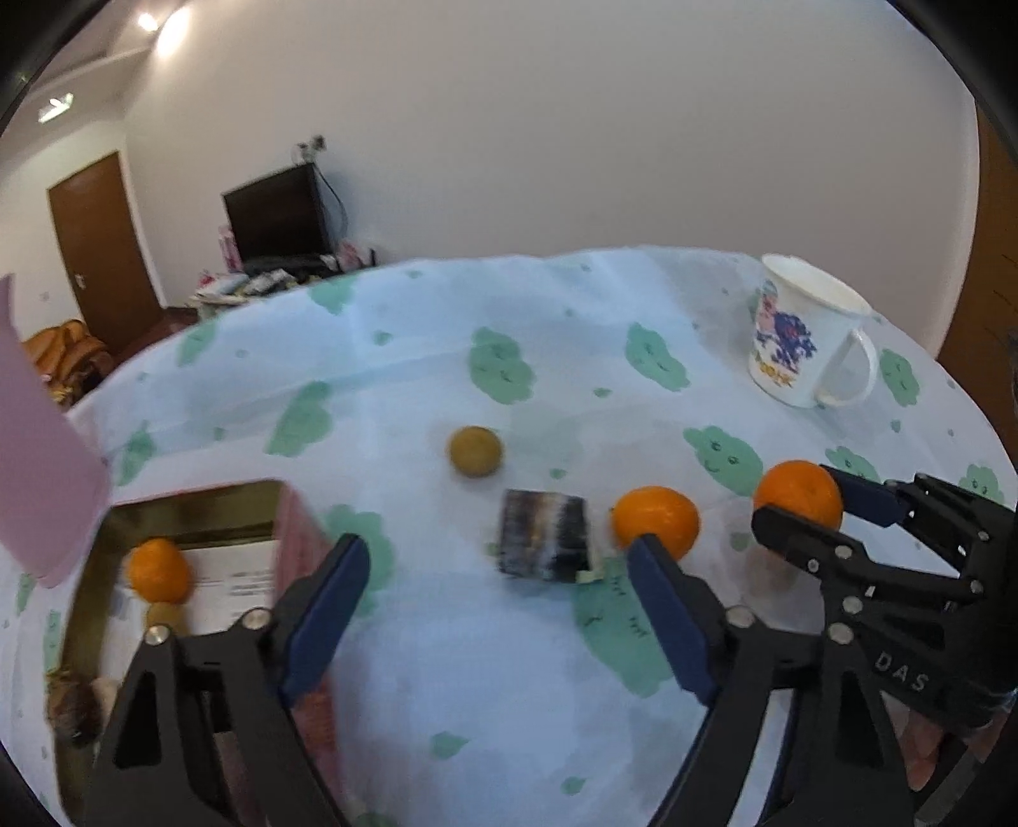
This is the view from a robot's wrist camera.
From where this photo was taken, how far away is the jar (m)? 0.141 metres
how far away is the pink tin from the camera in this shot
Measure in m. 0.150 metres
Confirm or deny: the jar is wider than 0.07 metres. No
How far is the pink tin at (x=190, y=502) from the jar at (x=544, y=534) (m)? 0.174 metres
